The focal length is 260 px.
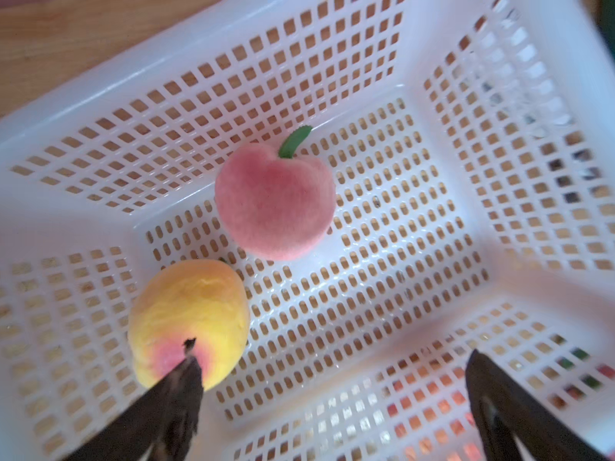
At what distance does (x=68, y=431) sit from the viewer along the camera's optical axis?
0.146m

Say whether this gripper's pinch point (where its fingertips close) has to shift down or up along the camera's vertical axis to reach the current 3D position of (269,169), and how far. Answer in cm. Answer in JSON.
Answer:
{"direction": "up", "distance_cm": 8.3}

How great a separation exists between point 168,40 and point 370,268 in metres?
0.196

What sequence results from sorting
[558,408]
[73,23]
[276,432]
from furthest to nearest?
[73,23], [276,432], [558,408]

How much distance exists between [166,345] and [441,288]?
0.676ft

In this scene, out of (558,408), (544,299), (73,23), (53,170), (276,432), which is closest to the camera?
(558,408)

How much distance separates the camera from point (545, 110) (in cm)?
14.7

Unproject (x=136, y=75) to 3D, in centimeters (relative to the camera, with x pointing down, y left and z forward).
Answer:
(-7.3, 8.5, 13.3)

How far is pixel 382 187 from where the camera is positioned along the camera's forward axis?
0.718 feet

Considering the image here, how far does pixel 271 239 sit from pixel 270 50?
103 millimetres

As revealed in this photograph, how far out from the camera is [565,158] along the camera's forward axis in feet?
0.481

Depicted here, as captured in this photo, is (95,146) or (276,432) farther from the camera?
(276,432)

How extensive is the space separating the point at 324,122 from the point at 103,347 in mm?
219

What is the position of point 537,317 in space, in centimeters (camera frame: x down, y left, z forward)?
(6.0, -17.0, 18.1)

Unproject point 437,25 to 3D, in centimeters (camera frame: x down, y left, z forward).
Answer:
(-13.3, -9.0, 17.0)

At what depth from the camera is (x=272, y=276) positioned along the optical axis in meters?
0.225

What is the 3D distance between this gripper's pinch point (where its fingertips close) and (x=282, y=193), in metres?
0.095

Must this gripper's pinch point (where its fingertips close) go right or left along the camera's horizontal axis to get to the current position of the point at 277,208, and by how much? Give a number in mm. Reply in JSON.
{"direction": "left", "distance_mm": 24}

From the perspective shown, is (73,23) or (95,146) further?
(73,23)

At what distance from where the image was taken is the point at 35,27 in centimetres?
25.2

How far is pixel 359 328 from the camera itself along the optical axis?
221 millimetres

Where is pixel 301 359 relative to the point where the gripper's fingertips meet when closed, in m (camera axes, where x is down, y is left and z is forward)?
(0.055, 0.011, 0.128)

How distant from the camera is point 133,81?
135 mm

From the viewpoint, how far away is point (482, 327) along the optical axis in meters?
0.199

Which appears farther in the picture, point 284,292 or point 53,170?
point 284,292

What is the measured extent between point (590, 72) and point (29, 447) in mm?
333

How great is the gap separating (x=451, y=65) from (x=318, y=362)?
0.790ft
